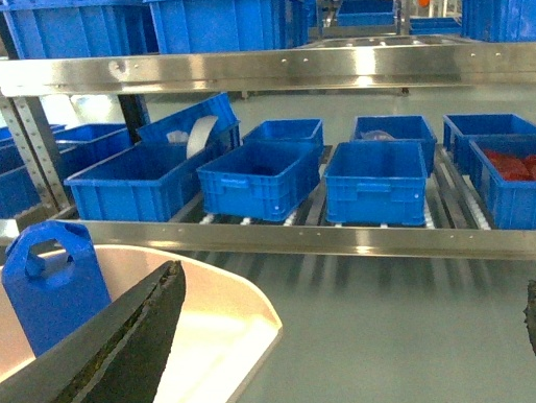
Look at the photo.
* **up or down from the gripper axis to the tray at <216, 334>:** Down.
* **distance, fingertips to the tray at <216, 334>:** 0.199 metres.
